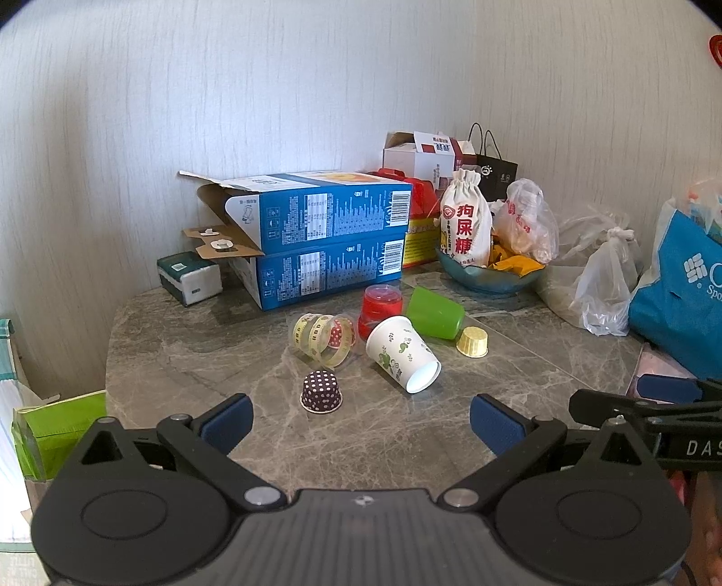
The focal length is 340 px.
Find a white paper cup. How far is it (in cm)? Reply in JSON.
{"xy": [395, 345], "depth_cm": 39.1}
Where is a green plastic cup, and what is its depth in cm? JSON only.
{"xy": [437, 316], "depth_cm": 47.0}
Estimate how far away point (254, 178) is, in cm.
60.3
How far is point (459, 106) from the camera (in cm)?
90.2
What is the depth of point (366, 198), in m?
0.556
